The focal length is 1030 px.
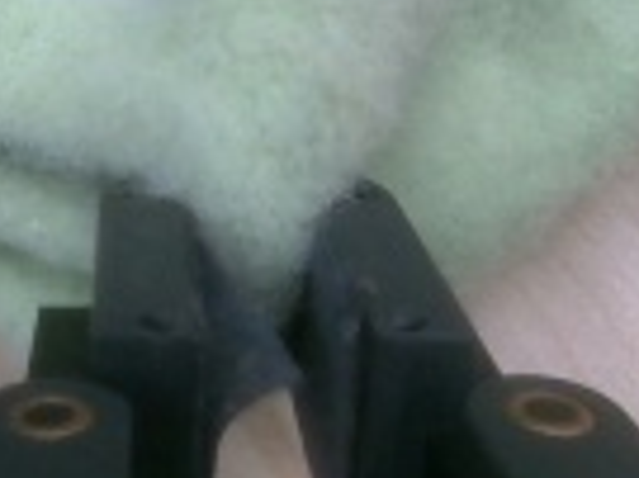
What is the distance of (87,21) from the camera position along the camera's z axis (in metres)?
0.090

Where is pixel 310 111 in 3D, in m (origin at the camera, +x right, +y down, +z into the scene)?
(-0.001, -0.011, 0.089)

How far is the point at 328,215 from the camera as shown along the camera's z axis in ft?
0.304

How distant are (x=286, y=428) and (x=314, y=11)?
0.055m

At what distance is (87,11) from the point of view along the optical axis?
9.0cm

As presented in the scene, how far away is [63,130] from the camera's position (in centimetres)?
9.0

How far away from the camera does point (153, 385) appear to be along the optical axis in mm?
75

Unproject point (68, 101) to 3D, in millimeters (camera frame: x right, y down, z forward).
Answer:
(-22, -12, 89)

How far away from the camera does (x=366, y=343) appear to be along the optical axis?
0.078m

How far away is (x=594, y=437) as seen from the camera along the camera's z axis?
7.0cm

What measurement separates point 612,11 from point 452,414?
51mm

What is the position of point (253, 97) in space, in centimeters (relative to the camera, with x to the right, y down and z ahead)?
(-0.6, -1.2, 8.9)

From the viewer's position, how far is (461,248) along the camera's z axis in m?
0.113

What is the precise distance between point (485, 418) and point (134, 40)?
44 millimetres

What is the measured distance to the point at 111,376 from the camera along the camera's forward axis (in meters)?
0.074

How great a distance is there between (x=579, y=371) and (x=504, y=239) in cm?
2.2
